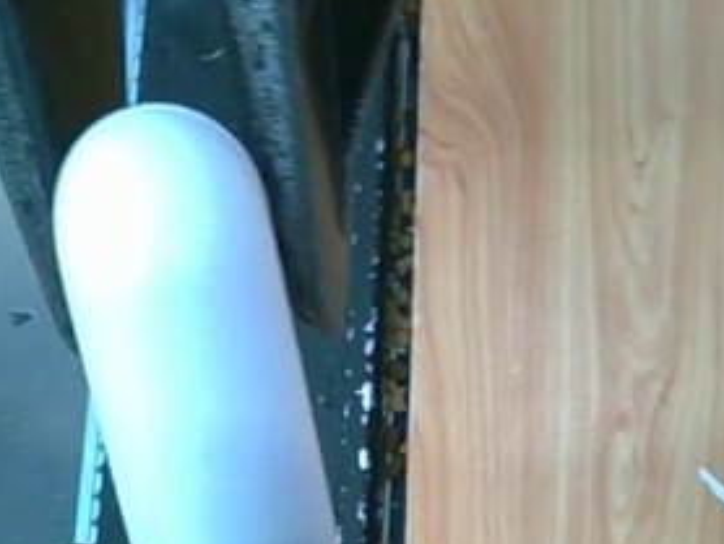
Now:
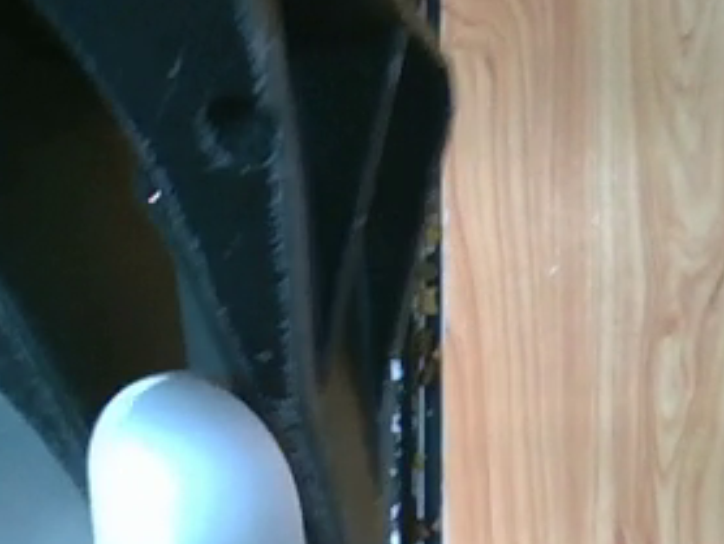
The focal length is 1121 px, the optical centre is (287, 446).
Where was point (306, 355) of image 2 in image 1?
moved
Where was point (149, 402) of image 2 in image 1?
moved
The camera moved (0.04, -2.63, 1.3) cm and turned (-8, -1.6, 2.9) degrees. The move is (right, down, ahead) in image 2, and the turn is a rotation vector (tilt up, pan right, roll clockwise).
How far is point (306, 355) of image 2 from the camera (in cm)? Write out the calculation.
Same point in image 1: it moved, so can't triangulate
Depth by eye ≈ 13.9 cm
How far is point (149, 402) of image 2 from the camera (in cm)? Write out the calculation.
Same point in image 1: it moved, so can't triangulate
Depth by eye ≈ 13.1 cm
